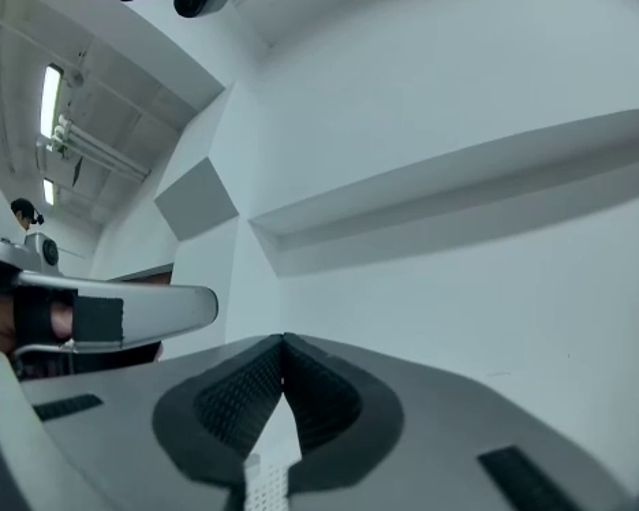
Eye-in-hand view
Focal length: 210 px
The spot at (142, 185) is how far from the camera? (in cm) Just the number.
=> 186.2
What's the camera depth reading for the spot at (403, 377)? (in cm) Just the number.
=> 7.2
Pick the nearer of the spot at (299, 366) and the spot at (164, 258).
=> spot at (299, 366)
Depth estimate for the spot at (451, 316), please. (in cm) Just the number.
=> 42.0
